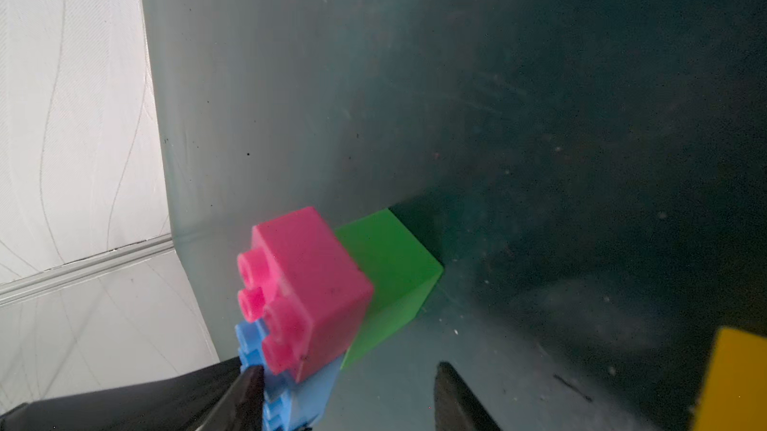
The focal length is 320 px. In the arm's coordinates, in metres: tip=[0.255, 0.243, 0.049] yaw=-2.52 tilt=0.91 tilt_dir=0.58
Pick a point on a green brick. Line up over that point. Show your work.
Green brick: at (393, 277)
Where the gripper would land: (438, 315)
Gap right in the image ≈ -0.008 m
Gap up in the image ≈ 0.019 m
Image right, in the arm's axes = (cos(yaw), sin(yaw)) = (cos(-2.52), sin(-2.52)) = (-0.813, -0.582)
Image up, in the arm's axes = (-sin(yaw), cos(yaw)) = (0.582, -0.813)
Move = gap right * image right + gap up * image up = -0.008 * (-0.813, -0.582) + 0.019 * (0.582, -0.813) = (0.018, -0.011) m
Target = tip + move = (0.255, 0.243) + (0.018, -0.011) = (0.273, 0.232) m
Distance to move = sqrt(0.018^2 + (-0.011)^2) = 0.021 m
Lined up before moving (within 0.02 m)? 0.021 >= 0.02, so no
